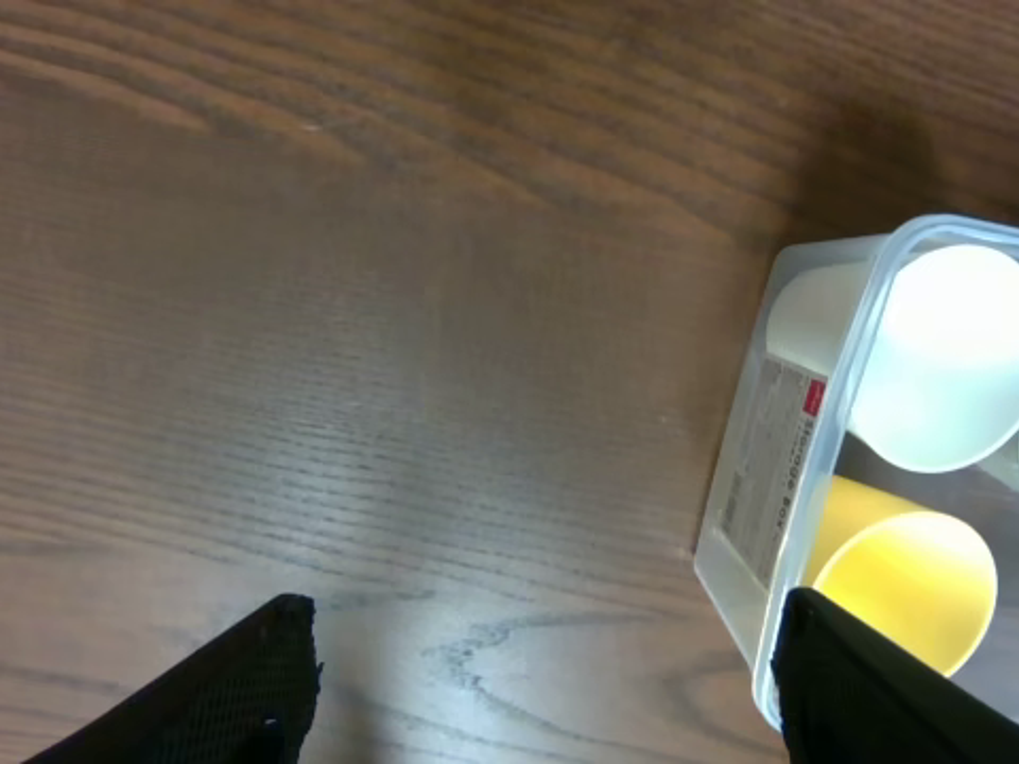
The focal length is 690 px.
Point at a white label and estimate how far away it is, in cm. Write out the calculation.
Location: (788, 395)
Opposite edges: (743, 558), (796, 366)
Span in pixels = sqrt((796 - 743)^2 + (558 - 366)^2) = 199 px
Actual span: about 7.9 cm
Distance from the camera = focal length * actual span / span in pixels = 690 * 7.9 / 199 = 27.4 cm
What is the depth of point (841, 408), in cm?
21.9
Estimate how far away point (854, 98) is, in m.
0.296
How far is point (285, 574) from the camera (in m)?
0.309
